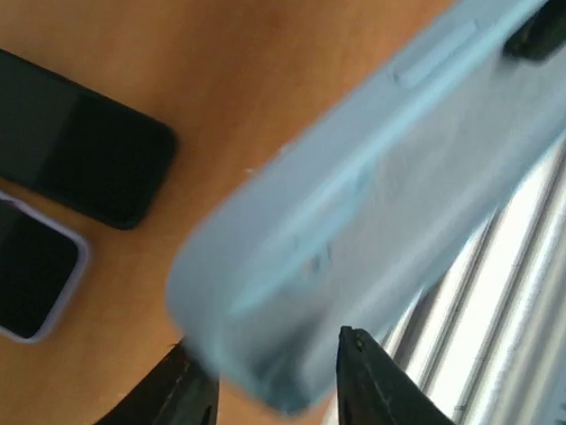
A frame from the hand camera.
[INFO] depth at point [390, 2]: 12.1 in.
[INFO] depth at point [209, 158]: 11.6 in.
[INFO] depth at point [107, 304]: 11.3 in.
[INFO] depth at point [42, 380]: 11.1 in.
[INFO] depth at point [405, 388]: 2.7 in.
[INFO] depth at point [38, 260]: 10.8 in.
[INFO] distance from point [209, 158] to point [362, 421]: 9.3 in.
